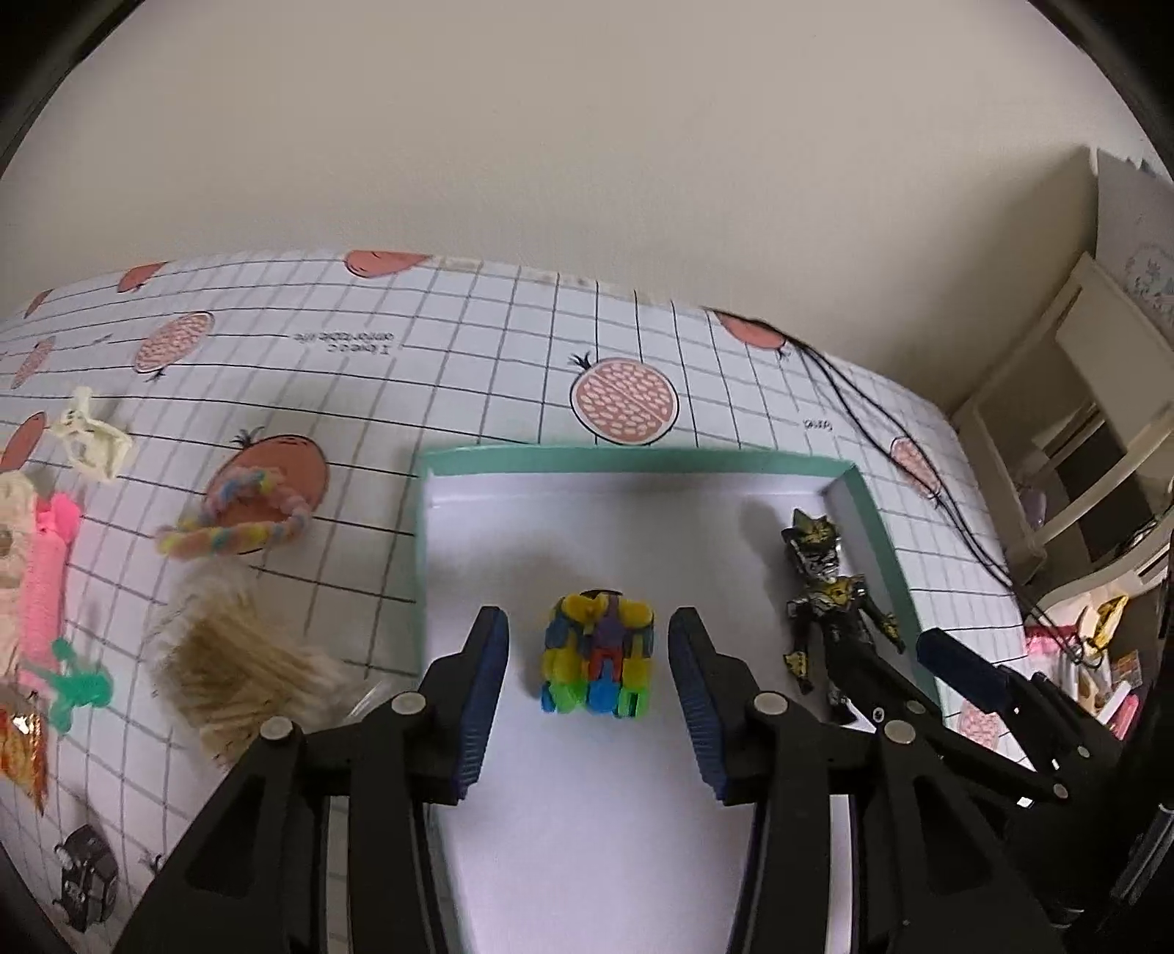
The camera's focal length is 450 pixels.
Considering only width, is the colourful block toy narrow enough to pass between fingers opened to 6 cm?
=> yep
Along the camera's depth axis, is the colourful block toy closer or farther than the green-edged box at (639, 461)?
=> closer
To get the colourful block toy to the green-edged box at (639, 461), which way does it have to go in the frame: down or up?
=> up
